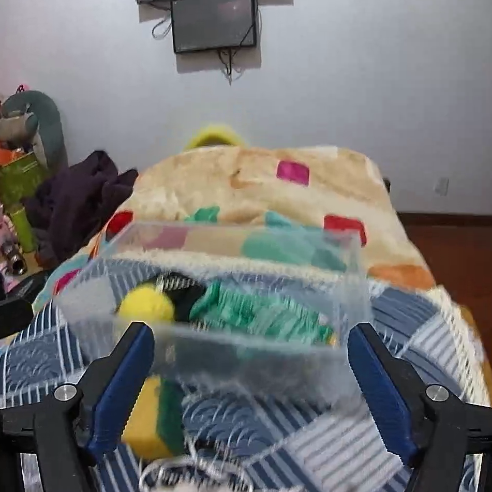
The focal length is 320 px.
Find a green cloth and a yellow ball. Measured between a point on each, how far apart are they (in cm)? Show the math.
Green cloth: pixel (277, 317), depth ≈ 24.6 cm
Yellow ball: pixel (144, 303), depth ≈ 25.6 cm
Difference across the image ≈ 10.9 cm
Depth difference = 25.6 − 24.6 = 1.0 cm
Straight-line distance = √(difference across the image² + depth difference²) = √(10.9² + 1.0²) = 10.9 cm
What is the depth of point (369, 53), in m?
1.25
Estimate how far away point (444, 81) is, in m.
1.26
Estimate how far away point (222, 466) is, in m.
0.19
